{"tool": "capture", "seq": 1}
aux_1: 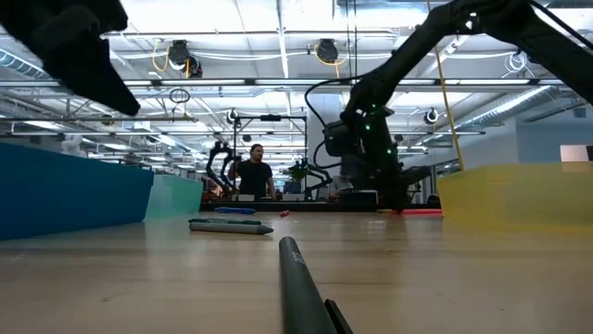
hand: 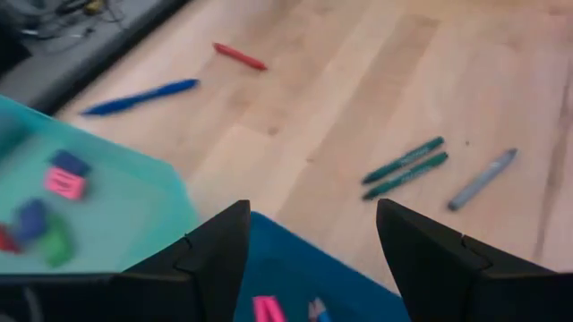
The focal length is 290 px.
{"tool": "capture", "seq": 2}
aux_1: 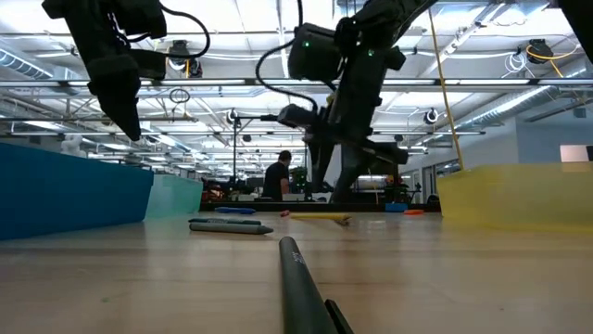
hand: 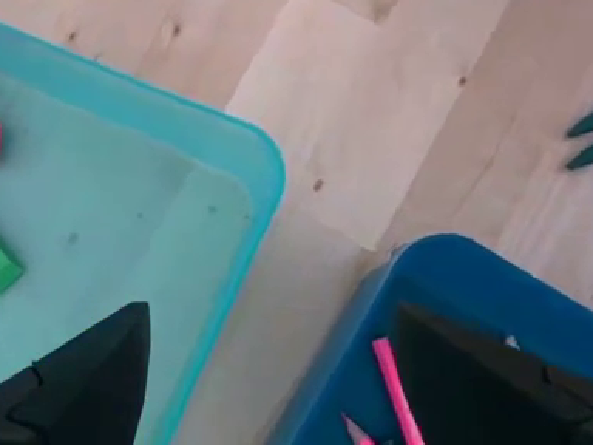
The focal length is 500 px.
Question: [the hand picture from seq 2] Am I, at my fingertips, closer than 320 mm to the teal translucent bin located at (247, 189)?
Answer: yes

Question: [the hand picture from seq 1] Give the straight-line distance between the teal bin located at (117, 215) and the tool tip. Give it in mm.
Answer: The separation between the fingertips and the teal bin located at (117, 215) measures 233 mm.

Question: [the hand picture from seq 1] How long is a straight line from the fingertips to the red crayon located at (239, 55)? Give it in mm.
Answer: Straight-line range from the fingertips to the red crayon located at (239, 55): 298 mm.

